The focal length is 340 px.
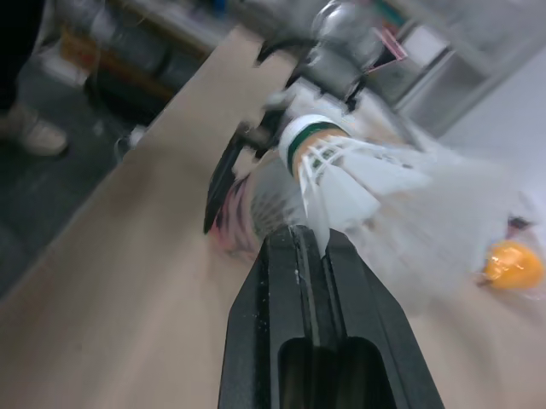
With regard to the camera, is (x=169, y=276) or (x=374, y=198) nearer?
(x=374, y=198)

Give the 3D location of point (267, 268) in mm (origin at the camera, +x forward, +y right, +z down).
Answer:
(70, -2, 13)

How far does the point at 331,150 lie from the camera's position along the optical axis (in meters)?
0.112

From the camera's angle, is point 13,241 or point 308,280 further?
point 13,241

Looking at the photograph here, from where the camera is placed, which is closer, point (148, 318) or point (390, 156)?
point (390, 156)

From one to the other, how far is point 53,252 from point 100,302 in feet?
0.150

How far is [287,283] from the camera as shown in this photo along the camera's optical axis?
6.6 cm

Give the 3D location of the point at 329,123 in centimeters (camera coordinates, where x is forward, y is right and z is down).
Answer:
(14.6, 2.4, -3.6)

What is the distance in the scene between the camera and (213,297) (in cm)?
25.6

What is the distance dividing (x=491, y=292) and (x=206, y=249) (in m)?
0.447

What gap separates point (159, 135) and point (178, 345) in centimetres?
20.4

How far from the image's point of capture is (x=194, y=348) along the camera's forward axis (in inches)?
8.89

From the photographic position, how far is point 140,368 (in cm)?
20.1

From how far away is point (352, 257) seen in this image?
0.238ft

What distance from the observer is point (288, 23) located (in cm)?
26.1

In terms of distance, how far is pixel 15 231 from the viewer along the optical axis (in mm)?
920

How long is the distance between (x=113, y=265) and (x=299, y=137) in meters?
0.169
